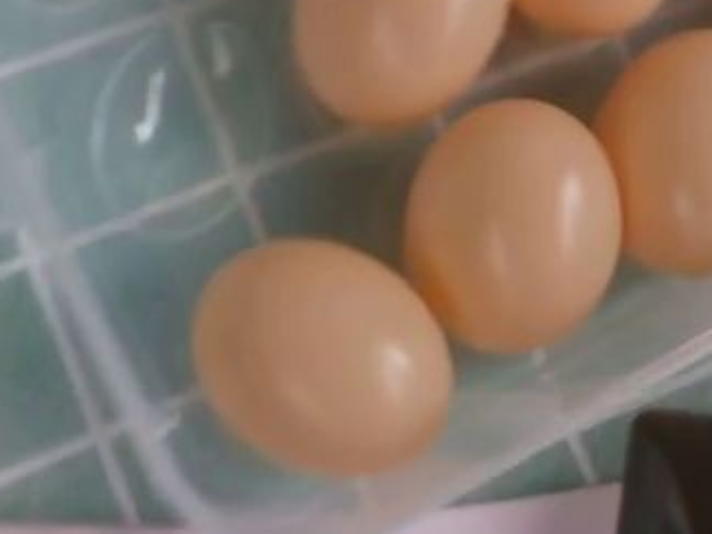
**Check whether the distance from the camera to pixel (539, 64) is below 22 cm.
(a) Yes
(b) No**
(b) No

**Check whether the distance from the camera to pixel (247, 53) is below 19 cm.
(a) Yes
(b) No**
(b) No

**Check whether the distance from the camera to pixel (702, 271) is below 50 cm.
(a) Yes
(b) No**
(a) Yes

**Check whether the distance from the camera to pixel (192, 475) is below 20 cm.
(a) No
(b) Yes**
(a) No

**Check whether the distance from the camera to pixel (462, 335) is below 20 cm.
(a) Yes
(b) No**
(b) No

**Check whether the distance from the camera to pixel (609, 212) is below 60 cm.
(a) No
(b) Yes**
(b) Yes

